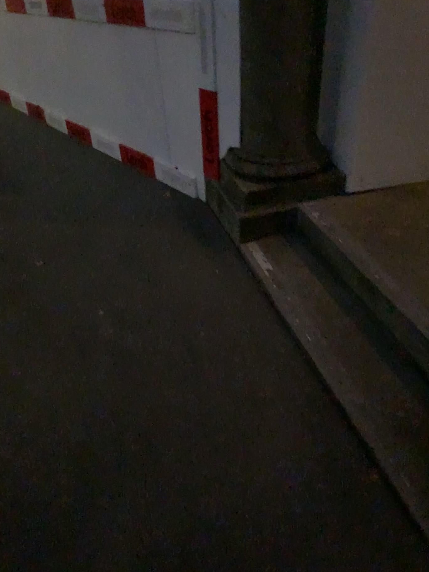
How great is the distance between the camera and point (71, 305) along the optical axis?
2.37 m

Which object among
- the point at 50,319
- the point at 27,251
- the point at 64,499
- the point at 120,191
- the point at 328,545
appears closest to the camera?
the point at 328,545

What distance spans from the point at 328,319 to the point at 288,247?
599mm

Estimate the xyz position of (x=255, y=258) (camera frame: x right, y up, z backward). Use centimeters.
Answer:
(21, 14, -251)

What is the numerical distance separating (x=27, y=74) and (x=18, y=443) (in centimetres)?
427

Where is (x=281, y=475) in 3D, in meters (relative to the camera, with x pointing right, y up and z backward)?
(0.21, -0.59, -1.55)

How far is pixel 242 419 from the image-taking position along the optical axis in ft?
5.70

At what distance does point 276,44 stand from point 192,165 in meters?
1.03

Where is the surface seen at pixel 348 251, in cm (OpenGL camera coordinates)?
(60, 15, -220)

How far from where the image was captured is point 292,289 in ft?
7.48

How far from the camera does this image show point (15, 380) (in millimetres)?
1969

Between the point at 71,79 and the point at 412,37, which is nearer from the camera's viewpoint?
the point at 412,37

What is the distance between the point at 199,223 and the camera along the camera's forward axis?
9.65 feet

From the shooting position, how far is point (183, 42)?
2.74m

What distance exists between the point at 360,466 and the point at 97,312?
1.34 meters

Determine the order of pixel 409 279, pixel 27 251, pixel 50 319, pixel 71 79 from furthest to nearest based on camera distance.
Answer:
1. pixel 71 79
2. pixel 27 251
3. pixel 50 319
4. pixel 409 279

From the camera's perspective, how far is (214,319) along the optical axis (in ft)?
7.24

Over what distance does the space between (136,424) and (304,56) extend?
1801 mm

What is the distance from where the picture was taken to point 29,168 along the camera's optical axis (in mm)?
3994

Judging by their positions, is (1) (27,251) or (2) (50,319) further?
(1) (27,251)

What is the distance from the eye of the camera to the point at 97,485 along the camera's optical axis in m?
1.56

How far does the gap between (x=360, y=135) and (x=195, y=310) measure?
47.5 inches

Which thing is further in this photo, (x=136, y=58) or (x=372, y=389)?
(x=136, y=58)
